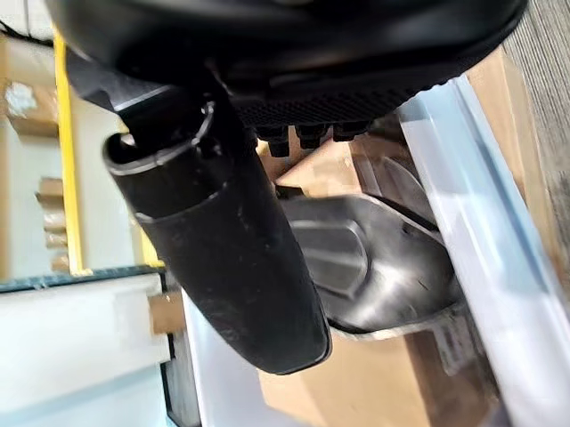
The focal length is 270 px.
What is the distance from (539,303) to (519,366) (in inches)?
1.06

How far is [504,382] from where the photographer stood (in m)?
0.112

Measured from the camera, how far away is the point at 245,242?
62 millimetres

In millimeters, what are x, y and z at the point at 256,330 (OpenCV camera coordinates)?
(-8, 31, 77)

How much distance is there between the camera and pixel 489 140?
0.123 meters

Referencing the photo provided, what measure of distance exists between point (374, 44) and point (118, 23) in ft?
0.134

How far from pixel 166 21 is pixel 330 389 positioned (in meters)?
0.322

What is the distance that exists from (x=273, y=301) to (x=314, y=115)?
51mm

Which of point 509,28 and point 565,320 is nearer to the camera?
point 509,28

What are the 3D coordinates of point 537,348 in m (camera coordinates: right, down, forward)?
(0.101, 0.050, 0.106)

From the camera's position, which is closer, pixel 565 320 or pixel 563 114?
pixel 565 320

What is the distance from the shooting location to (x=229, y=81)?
5.1 cm

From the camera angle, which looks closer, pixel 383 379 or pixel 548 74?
pixel 383 379

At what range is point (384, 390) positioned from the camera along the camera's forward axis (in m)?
0.235

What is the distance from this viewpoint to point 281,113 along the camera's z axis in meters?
0.067

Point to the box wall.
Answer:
(476, 213)

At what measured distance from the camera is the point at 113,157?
5.2 cm

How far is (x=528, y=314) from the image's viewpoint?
108 millimetres
